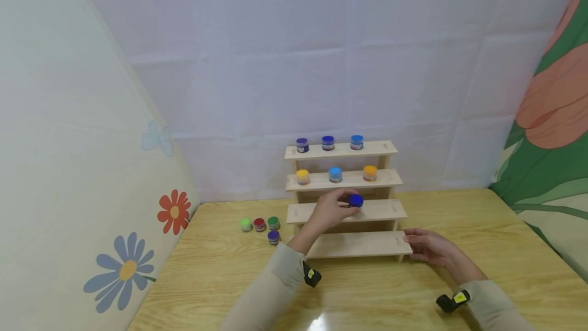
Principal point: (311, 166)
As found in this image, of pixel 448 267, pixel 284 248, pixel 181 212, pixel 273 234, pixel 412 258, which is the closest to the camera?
pixel 284 248

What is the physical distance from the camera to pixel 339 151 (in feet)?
1.981

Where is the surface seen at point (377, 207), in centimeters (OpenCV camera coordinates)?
(17.0, 11.7, 57.4)

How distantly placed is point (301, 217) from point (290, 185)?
95mm

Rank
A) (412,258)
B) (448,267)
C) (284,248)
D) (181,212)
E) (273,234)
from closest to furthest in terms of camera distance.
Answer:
(284,248) → (448,267) → (412,258) → (273,234) → (181,212)

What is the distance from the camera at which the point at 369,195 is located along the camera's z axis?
0.725 metres

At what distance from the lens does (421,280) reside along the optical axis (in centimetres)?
52.9

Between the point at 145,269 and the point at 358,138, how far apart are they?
63.4 cm

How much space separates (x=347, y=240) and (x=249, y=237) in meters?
0.292

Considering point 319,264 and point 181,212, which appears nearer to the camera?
point 319,264

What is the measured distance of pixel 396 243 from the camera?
55.1 cm

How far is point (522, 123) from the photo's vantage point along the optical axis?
0.628 metres

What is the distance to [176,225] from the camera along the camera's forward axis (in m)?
0.665

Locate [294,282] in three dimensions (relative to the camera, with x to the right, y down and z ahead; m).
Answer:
(-0.030, 0.228, 0.398)

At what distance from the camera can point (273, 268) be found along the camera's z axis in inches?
15.61

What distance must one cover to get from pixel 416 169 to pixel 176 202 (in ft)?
2.450

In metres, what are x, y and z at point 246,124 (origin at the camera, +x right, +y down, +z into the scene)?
(-0.175, -0.123, 0.604)

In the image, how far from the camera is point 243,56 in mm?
509

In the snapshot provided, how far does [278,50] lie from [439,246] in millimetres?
595

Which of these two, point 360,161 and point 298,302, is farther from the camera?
point 360,161

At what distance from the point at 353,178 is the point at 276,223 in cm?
27.4

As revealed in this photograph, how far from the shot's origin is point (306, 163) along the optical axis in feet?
2.297
